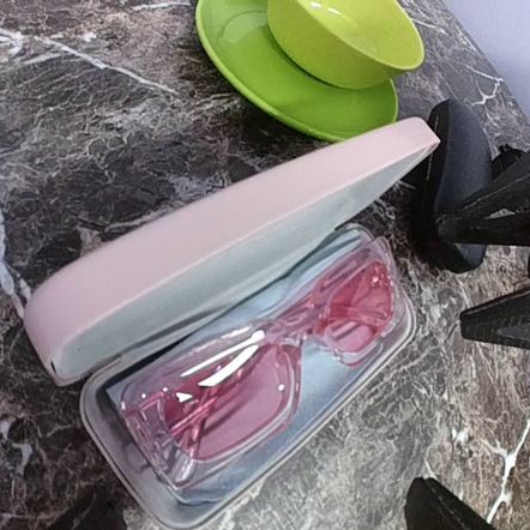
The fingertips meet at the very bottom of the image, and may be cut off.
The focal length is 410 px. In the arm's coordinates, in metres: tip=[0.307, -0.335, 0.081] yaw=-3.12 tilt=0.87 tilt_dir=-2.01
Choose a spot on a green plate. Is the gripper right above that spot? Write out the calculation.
Green plate: at (324, 110)
Where the gripper would land: (198, 482)
Error right in the image ≈ 0.074 m
Error up in the image ≈ 0.202 m
Image right, in the arm's axes = (cos(yaw), sin(yaw)) = (cos(-3.12), sin(-3.12)) = (-1.000, -0.022)
Image up, in the arm's axes = (-sin(yaw), cos(yaw)) = (0.022, -1.000)
Move = error right × image right + error up × image up = 0.074 × (-1.000, -0.022) + 0.202 × (0.022, -1.000) = (-0.070, -0.204) m
Goal = tip + move = (0.307, -0.335) + (-0.070, -0.204) = (0.237, -0.539) m
Length of the move = √((-0.070)² + (-0.204)²) = 0.216 m
Lined up (within 0.02 m)? 0.216 ≥ 0.02, so no
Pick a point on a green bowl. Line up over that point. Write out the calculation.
Green bowl: at (348, 26)
Where the gripper would land: (198, 482)
Error right in the image ≈ 0.095 m
Error up in the image ≈ 0.289 m
Image right, in the arm's axes = (cos(yaw), sin(yaw)) = (cos(-3.12), sin(-3.12)) = (-1.000, -0.022)
Image up, in the arm's axes = (-sin(yaw), cos(yaw)) = (0.022, -1.000)
Move = error right × image right + error up × image up = 0.095 × (-1.000, -0.022) + 0.289 × (0.022, -1.000) = (-0.089, -0.291) m
Goal = tip + move = (0.307, -0.335) + (-0.089, -0.291) = (0.218, -0.626) m
Length of the move = √((-0.089)² + (-0.291)²) = 0.304 m
Lined up already (within 0.02 m)? 0.304 ≥ 0.02, so no
